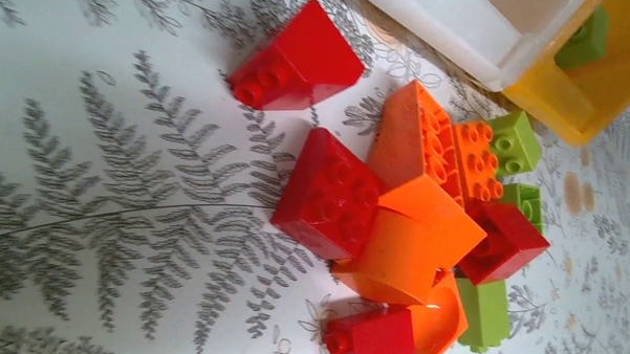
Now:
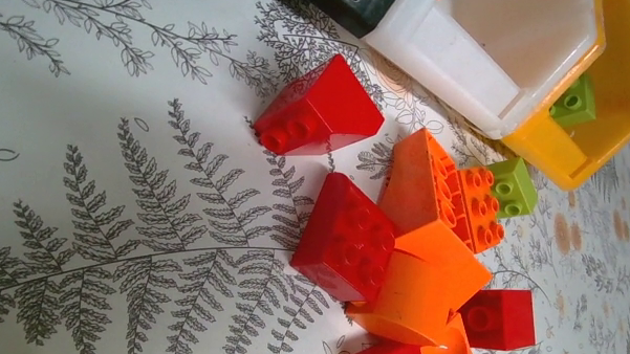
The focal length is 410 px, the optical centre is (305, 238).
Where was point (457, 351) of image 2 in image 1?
[449, 310]
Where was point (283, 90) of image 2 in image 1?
[261, 41]
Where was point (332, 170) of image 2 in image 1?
[316, 125]
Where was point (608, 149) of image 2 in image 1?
[621, 101]
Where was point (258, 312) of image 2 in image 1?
[236, 270]
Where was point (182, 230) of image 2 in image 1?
[154, 187]
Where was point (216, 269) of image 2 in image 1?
[190, 226]
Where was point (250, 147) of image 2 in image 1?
[224, 101]
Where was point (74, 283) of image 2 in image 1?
[41, 239]
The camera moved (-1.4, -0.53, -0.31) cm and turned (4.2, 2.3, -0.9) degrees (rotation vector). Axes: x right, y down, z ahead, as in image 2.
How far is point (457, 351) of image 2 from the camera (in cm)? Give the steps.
Same point in image 1: (449, 310)
Lens distortion: small
Without the rotation = (449, 310) rotated by (-4.2, -2.3, 0.9) degrees = (431, 342)
Disparity in x = 431 - 457 = -26 px
Pixels from centre = 431 - 305 = 126 px
Depth = (focal length * move right - pixels from centre * move ahead) / disparity = (410 * (-1.4) - 126 * (-0.31)) / (-26) = (-574 - (-39.06)) / (-26) = -534.94 / (-26) = 20.6 cm
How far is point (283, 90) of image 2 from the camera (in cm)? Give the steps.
Same point in image 1: (261, 41)
Lens distortion: small
Without the rotation = (261, 41) rotated by (-4.2, -2.3, 0.9) degrees = (249, 75)
Disparity in x = 249 - 283 = -34 px
Pixels from centre = 249 - 305 = -56 px
Depth = (focal length * move right - pixels from centre * move ahead) / disparity = (410 * (-1.4) - (-56) * (-0.31)) / (-34) = (-574 - 17.36) / (-34) = -591.36 / (-34) = 17.4 cm
